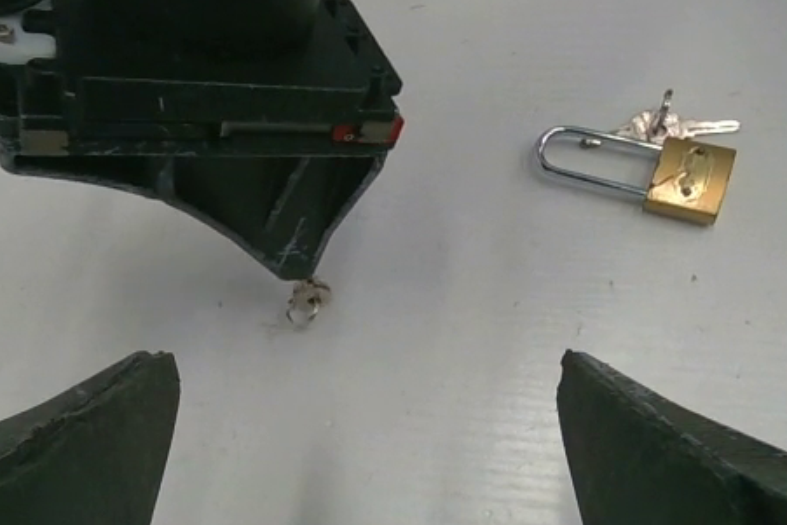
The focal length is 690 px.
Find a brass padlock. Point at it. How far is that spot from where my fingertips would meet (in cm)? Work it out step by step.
Where the fingertips would meet: at (364, 369), depth ~ 14.9 cm
Brass padlock: at (690, 178), depth ~ 25.5 cm
Ahead = object depth - fingertip depth = 25.5 - 14.9 = 10.6 cm
Right of the fingertips ~ 12.2 cm
Down from the fingertips ~ -5.8 cm
Straight-line distance = sqrt(ahead**2 + right**2 + down**2) = sqrt(10.6**2 + 12.2**2 + (-5.8)**2) = 17.2 cm
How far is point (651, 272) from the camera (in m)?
0.256
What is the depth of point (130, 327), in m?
0.305
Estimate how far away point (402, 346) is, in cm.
26.9
